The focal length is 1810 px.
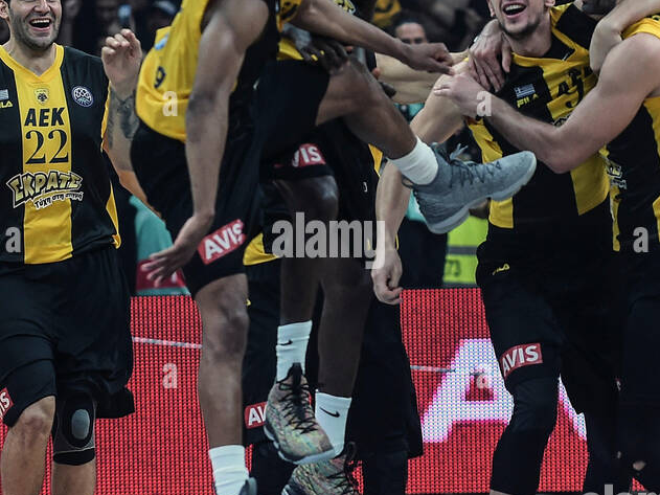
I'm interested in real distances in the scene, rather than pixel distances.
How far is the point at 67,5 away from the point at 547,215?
8375mm

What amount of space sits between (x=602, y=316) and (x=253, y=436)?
1351 mm

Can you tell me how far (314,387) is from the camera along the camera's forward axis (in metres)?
6.74

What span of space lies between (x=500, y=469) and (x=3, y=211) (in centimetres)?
230

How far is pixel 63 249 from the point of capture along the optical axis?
7.40m

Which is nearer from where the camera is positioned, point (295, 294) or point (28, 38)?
point (295, 294)

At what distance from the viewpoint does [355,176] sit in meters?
6.39

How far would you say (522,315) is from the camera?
6.54 m

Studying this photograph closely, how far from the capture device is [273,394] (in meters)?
5.95

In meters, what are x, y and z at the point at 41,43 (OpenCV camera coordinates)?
(-1.20, -0.85, 7.54)

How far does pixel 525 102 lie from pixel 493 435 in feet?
16.6

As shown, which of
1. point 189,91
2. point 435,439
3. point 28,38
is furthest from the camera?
point 435,439

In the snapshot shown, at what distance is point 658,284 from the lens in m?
6.05

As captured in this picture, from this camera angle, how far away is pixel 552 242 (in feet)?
21.8

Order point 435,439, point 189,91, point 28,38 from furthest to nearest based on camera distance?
point 435,439, point 28,38, point 189,91

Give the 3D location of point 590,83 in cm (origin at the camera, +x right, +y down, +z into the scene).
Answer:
(97, -61, 673)

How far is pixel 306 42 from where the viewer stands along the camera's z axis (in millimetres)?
5892

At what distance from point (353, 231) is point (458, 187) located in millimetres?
413

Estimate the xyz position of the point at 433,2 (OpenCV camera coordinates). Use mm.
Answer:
(831, -1964, 14582)

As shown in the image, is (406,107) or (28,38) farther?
(406,107)

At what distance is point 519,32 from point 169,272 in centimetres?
193

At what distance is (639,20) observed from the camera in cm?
621
